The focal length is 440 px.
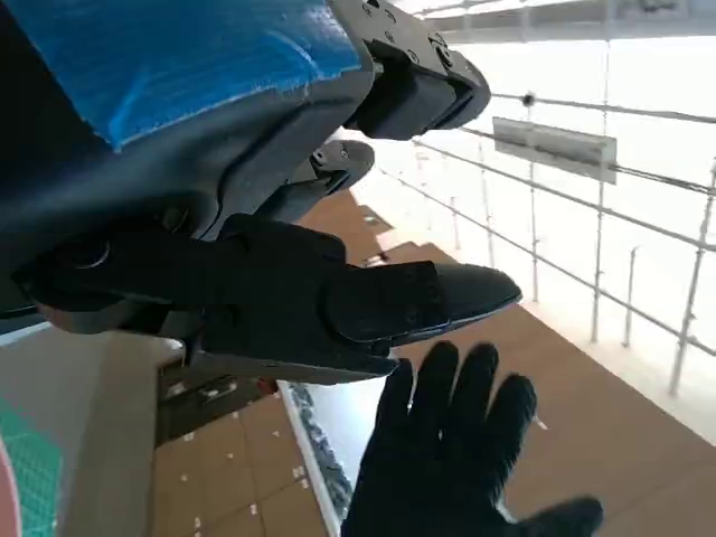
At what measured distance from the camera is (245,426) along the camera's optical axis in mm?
2711

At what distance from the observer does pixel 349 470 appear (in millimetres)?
2501

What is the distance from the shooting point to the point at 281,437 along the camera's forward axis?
8.575ft

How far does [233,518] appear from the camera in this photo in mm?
2210

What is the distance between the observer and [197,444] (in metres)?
2.64

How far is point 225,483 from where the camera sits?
2379 millimetres

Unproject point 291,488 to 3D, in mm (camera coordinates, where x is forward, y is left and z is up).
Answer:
(2320, 346, -1153)

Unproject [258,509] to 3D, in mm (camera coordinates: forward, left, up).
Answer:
(2235, 500, -1223)

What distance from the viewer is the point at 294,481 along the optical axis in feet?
7.71

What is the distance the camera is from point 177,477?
8.051ft

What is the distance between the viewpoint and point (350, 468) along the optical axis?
251.8cm

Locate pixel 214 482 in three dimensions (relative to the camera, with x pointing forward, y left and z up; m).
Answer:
(2.394, 0.782, -1.162)
